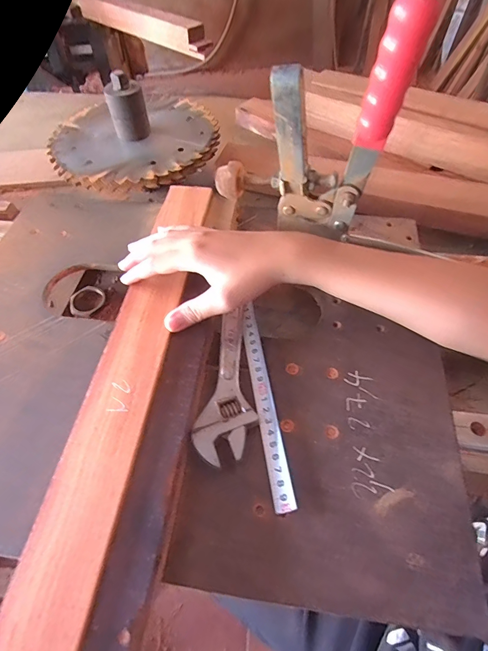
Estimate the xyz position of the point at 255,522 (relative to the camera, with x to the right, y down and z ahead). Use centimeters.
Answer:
(0.8, 14.3, 26.8)

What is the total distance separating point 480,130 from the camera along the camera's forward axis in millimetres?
519

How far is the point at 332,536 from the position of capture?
0.263m

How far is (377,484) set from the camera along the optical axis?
28.2cm

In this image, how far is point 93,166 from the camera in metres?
0.500

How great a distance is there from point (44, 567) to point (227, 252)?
26.1cm

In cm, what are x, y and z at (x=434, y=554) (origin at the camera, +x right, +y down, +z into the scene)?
(13.1, 15.8, 25.5)

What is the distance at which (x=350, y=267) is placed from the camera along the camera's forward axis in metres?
0.328

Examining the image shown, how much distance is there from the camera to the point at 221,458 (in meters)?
0.288

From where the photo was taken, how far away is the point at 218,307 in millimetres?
324

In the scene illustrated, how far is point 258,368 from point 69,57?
2.077 meters

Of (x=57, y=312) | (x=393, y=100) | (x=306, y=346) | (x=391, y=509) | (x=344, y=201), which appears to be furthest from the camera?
(x=57, y=312)

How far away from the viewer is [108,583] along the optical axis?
232 millimetres

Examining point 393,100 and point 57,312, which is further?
point 57,312

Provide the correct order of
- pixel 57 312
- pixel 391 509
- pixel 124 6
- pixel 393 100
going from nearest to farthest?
pixel 393 100, pixel 391 509, pixel 57 312, pixel 124 6

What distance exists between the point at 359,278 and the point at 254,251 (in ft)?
0.317

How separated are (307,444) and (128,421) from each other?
0.144m

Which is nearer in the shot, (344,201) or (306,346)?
(344,201)

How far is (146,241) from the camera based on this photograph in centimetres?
37.5

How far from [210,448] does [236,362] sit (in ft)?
0.268

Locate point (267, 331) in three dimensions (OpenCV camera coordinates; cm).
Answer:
(2.8, 0.7, 43.7)

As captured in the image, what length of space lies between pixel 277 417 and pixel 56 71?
6.973ft

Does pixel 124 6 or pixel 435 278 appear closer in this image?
pixel 435 278
